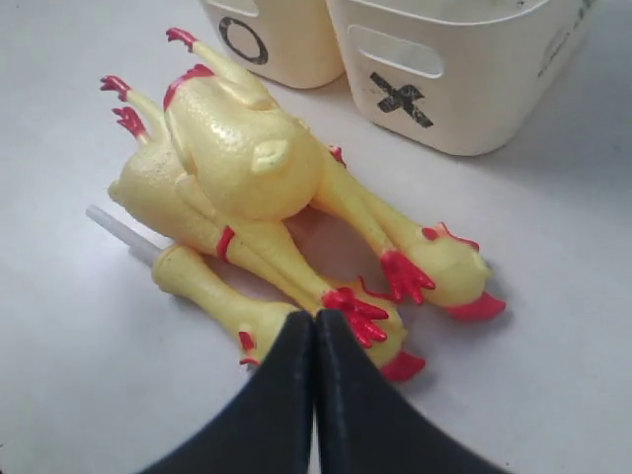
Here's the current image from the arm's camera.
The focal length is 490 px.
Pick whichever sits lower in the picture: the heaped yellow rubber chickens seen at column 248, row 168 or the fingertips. the fingertips
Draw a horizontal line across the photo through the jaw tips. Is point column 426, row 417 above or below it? below
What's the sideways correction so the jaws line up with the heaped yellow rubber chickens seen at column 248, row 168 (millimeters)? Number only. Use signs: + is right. -37
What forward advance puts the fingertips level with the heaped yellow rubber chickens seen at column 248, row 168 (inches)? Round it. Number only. 7
